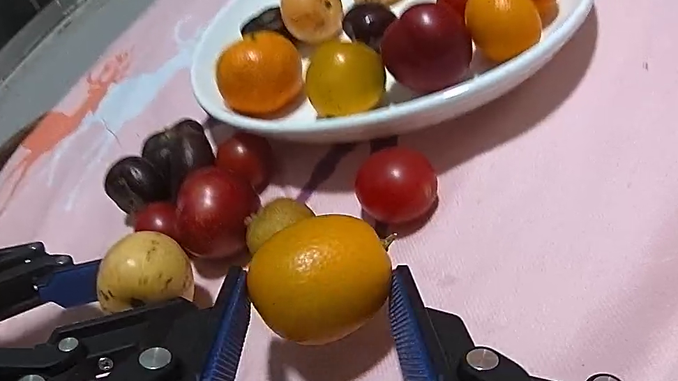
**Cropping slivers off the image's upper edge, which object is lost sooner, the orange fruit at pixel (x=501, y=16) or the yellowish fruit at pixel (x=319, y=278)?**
the orange fruit

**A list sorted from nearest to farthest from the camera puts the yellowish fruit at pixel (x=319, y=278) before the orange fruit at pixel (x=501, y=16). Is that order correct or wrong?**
correct

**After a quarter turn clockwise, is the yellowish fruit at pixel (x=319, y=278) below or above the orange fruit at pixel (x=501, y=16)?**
above

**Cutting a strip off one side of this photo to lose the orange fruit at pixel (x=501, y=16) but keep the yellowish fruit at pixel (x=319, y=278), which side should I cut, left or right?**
right

